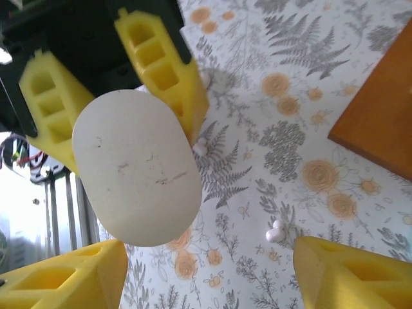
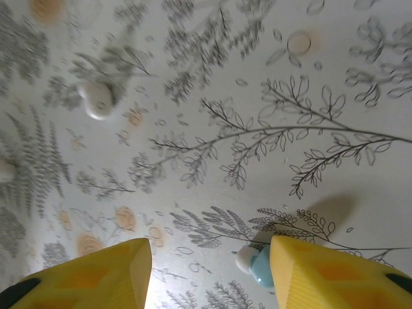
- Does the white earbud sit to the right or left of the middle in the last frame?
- left
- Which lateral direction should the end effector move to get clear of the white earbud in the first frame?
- left
